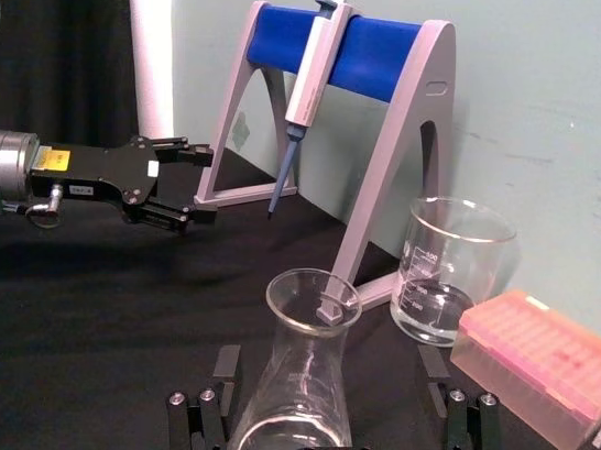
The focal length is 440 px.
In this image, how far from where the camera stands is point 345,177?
611 mm

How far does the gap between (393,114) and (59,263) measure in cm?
36.8

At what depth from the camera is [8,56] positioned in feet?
2.837

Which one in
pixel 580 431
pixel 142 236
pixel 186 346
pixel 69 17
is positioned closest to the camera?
pixel 580 431

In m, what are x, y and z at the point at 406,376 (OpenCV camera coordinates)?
(0.091, 0.130, 0.369)

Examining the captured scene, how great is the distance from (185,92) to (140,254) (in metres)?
0.637

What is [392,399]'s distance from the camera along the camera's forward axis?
346mm

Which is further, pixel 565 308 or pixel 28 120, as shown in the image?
pixel 28 120

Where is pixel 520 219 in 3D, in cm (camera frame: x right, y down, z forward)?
(21.2, -0.5, 41.1)

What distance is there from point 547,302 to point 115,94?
0.975 metres

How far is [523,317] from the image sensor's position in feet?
1.224

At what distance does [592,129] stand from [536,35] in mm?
95

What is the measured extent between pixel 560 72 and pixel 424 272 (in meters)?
0.205

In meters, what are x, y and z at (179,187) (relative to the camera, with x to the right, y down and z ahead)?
(-0.185, -0.058, 0.670)

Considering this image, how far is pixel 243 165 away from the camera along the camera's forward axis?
798mm

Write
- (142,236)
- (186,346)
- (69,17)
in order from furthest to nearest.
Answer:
(69,17) → (142,236) → (186,346)

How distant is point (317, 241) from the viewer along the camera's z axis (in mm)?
568

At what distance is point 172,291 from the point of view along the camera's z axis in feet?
1.436

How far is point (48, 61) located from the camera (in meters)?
0.897

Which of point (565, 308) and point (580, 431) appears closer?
point (580, 431)

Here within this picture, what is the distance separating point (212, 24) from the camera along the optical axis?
849mm

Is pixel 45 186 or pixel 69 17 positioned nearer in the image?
pixel 45 186

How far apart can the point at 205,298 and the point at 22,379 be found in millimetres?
162
